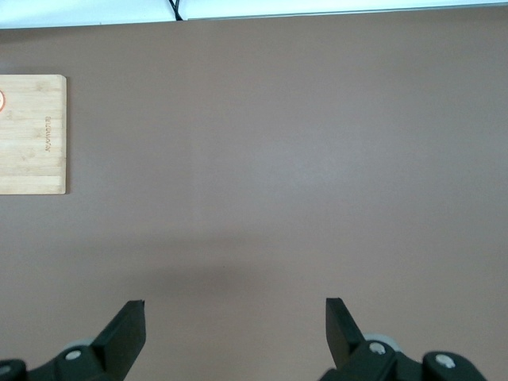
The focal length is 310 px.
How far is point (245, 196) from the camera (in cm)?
60.8
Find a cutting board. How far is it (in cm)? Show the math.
Pixel: (32, 99)
Opposite edges: (33, 75), (33, 194)
Span in the image = 194 − 75 = 119 px
Physical span ≈ 23.8 cm
Distance from the camera = focal length × physical span ÷ span in the image = 310 × 23.8 ÷ 119 = 62.0 cm
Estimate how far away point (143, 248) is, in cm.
61.0
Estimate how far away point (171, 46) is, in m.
0.617
